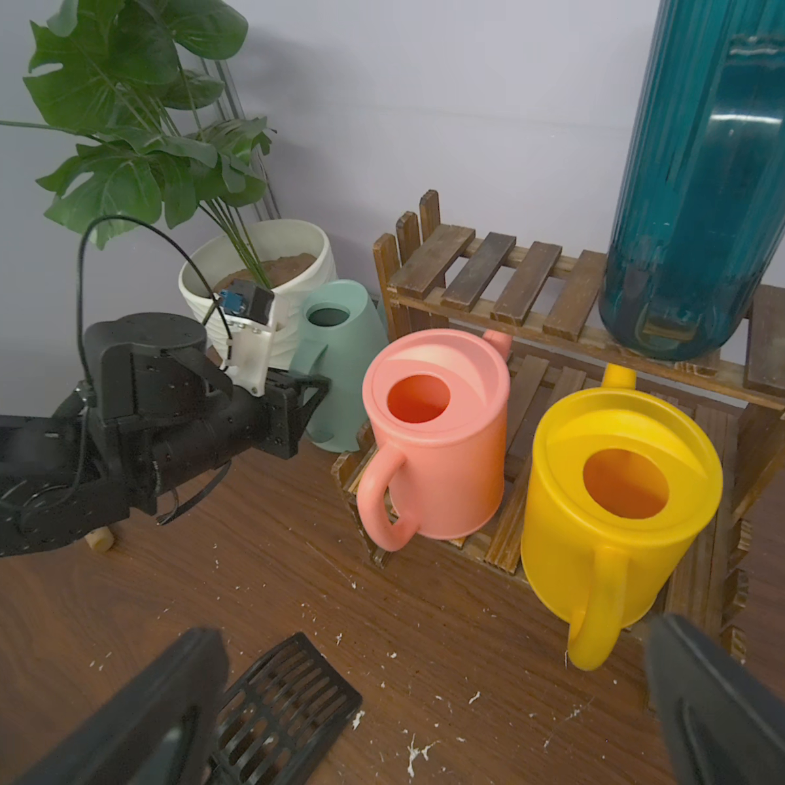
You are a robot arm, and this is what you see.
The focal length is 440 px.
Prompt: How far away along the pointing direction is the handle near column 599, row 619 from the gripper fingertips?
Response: 7.7 cm

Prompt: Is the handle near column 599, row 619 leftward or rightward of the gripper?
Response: Right

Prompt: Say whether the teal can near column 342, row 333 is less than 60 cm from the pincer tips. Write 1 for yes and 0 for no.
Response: 1

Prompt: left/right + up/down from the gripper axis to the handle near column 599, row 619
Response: Right: 8.1 cm, down: 9.0 cm

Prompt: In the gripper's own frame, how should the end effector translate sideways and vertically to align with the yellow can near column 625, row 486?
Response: Right: 11.0 cm, down: 6.2 cm

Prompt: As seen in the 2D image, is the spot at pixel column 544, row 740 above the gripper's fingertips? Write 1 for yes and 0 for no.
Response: 0

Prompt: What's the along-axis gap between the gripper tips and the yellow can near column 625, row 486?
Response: 13.4 cm

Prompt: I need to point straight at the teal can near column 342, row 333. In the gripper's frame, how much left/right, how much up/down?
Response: Left: 9.1 cm, down: 7.2 cm

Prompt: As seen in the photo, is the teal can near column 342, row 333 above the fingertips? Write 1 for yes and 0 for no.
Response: 1

